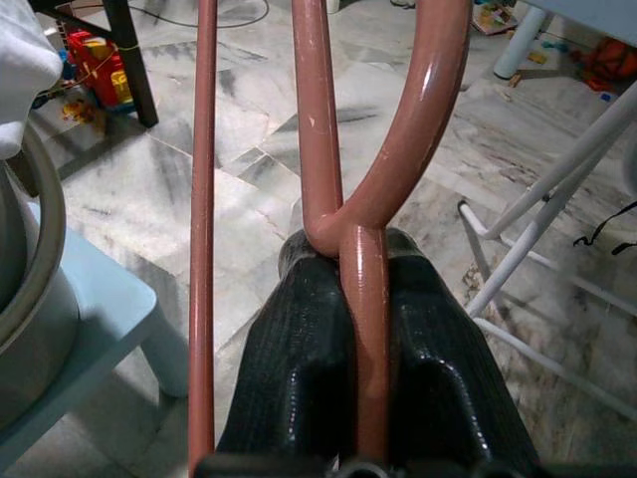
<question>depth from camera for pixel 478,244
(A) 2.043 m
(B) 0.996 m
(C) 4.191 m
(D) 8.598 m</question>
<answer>B</answer>
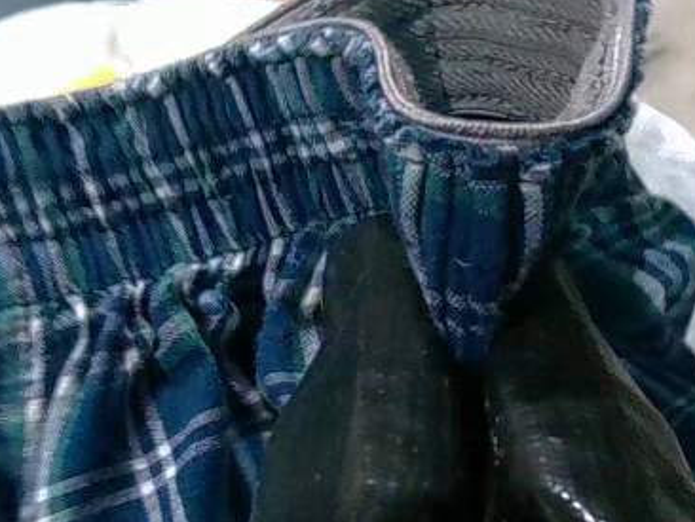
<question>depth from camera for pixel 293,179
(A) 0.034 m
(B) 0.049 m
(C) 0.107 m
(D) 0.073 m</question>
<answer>C</answer>
